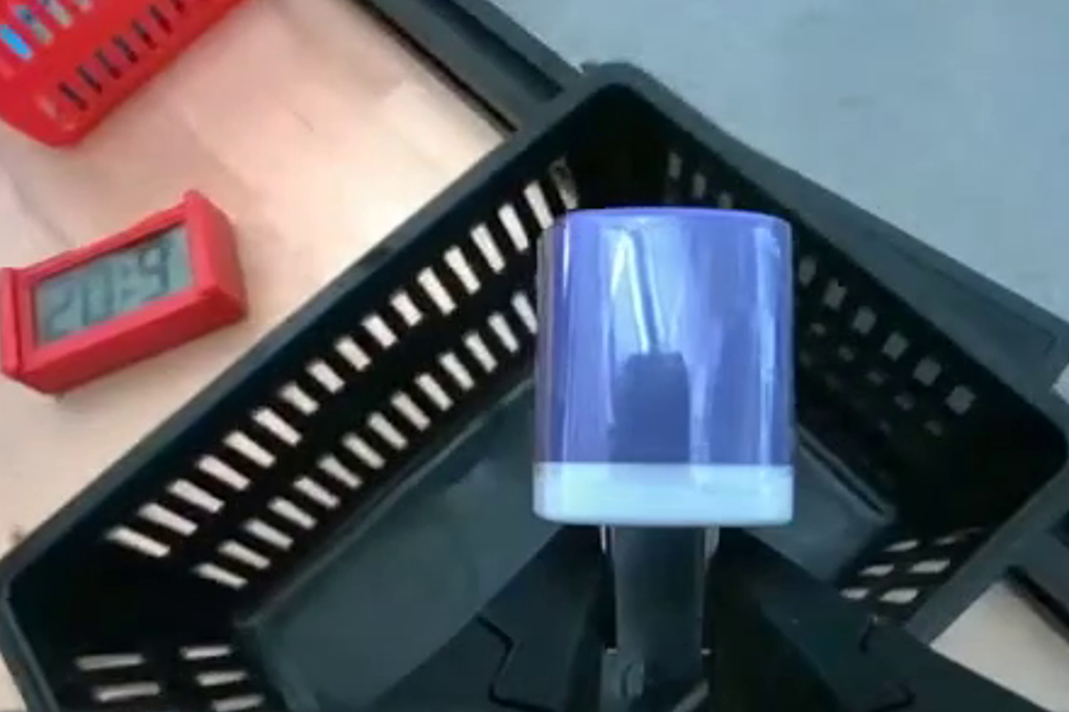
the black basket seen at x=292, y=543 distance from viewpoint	16.5 cm
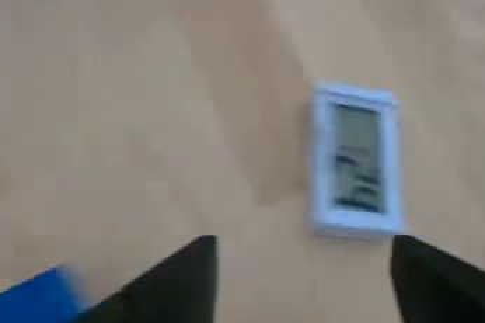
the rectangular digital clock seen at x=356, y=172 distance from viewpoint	18.2 cm
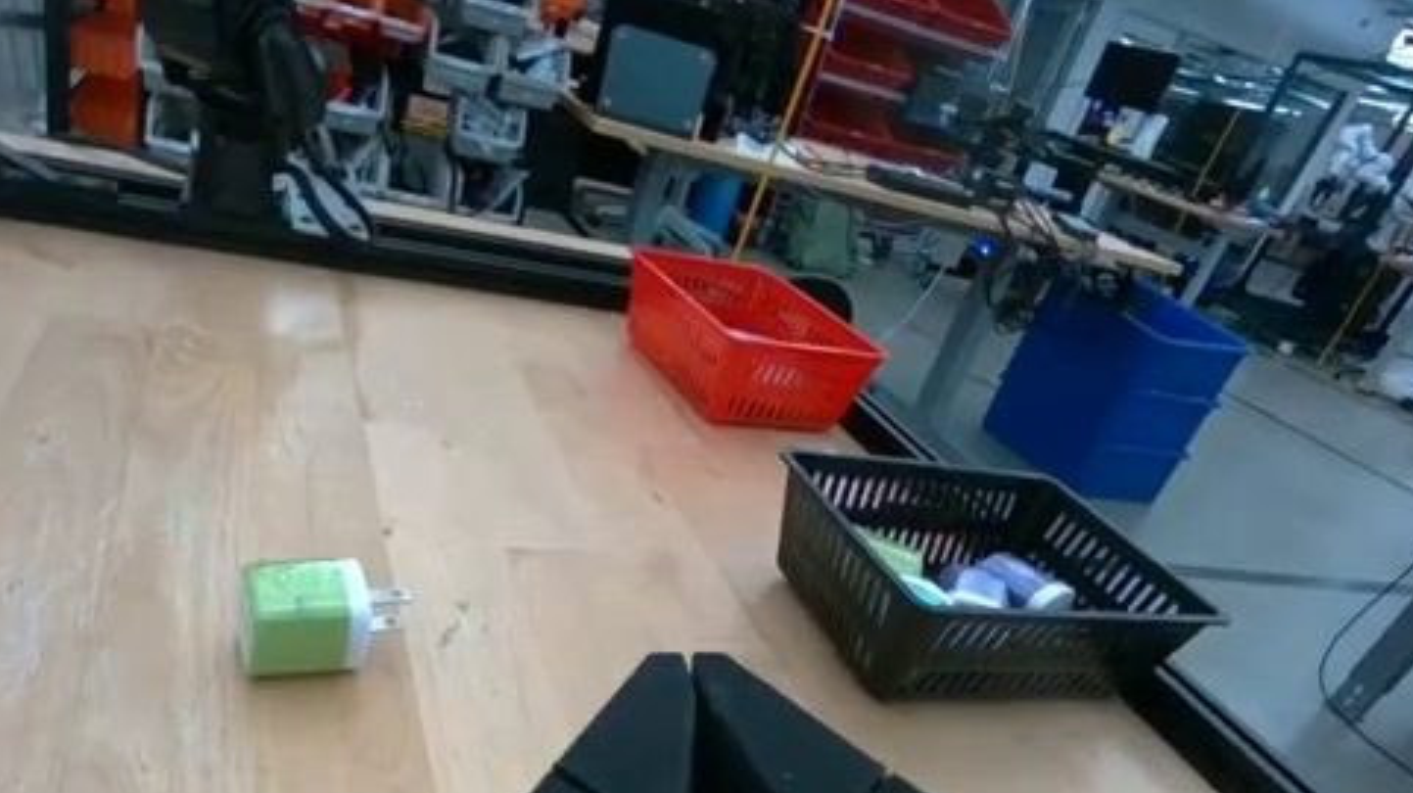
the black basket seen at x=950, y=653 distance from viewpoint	34.3 cm
